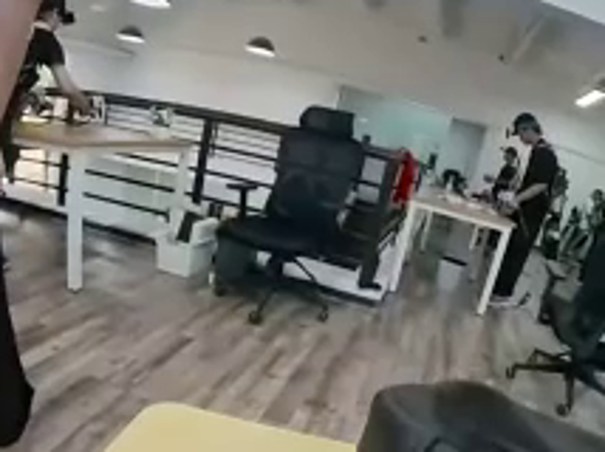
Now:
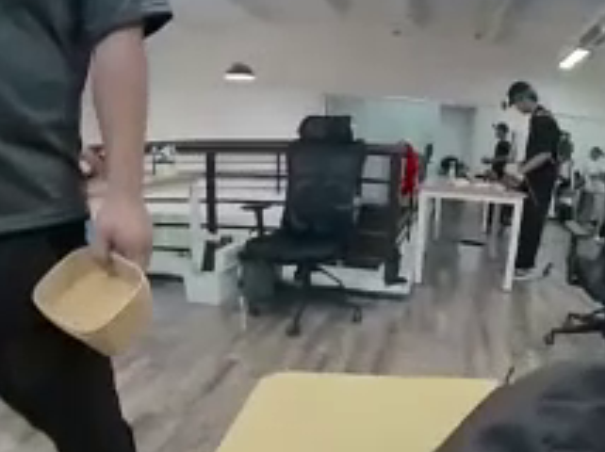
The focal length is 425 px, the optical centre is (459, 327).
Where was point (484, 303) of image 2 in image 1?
[454, 324]
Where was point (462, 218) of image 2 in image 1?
[451, 234]
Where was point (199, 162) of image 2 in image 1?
[196, 130]
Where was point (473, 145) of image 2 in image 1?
[477, 163]
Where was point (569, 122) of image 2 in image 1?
[572, 160]
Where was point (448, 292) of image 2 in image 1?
[420, 306]
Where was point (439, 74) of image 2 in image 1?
[457, 88]
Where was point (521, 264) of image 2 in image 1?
[499, 290]
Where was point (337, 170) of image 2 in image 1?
[332, 166]
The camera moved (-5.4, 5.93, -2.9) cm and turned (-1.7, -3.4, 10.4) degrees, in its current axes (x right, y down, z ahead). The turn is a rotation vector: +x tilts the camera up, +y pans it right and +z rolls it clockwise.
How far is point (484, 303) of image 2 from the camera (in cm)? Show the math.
Match in image 1: (454, 324)
Lens distortion: small
Without the rotation = (454, 324) rotated by (1.7, 3.4, -10.4) degrees = (477, 310)
Shift in x = 477 - 484 = -7 px, too small to triangulate
Depth by eye ≈ 309.6 cm
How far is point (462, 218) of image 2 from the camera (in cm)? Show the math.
Match in image 1: (451, 234)
Lens distortion: small
Without the rotation = (451, 234) rotated by (1.7, 3.4, -10.4) degrees = (458, 222)
Shift in x = 458 - 462 = -4 px, too small to triangulate
Depth by eye ≈ 565.6 cm
